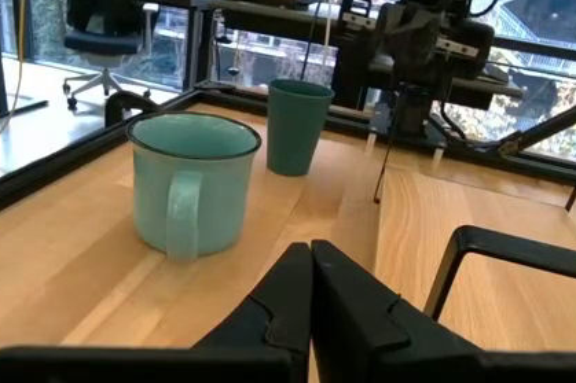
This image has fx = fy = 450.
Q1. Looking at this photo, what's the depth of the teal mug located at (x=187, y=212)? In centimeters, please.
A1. 32.2 cm

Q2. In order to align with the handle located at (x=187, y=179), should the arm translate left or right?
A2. left

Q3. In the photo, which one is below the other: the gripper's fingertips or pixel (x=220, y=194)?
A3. the gripper's fingertips

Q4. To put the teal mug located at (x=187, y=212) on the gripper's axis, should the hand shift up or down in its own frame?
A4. down

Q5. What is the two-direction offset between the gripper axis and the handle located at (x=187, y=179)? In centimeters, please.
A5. left: 7.2 cm / down: 5.4 cm

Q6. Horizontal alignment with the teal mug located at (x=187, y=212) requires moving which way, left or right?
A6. left

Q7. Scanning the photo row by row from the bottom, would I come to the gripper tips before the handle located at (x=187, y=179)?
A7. yes

